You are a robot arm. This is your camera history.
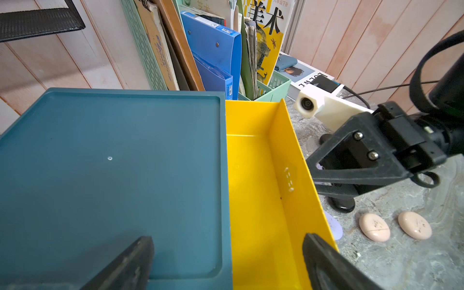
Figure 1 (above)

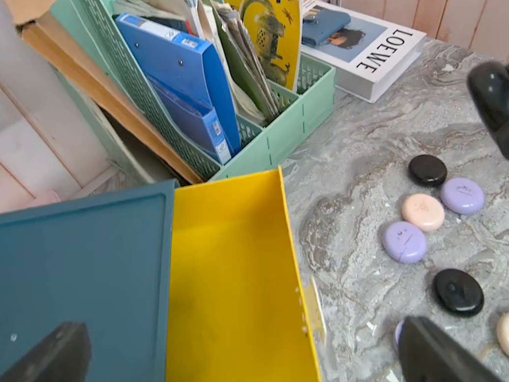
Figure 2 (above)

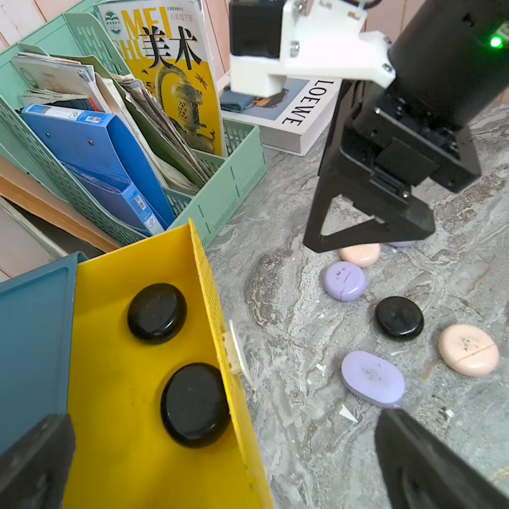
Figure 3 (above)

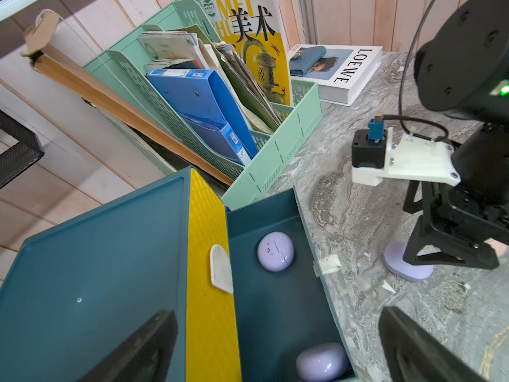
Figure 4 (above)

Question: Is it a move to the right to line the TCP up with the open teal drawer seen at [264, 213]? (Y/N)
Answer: N

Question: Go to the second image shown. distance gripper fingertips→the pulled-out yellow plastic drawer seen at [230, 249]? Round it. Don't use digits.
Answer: nineteen centimetres

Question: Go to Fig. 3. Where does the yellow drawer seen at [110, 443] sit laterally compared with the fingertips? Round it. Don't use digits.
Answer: eight centimetres left

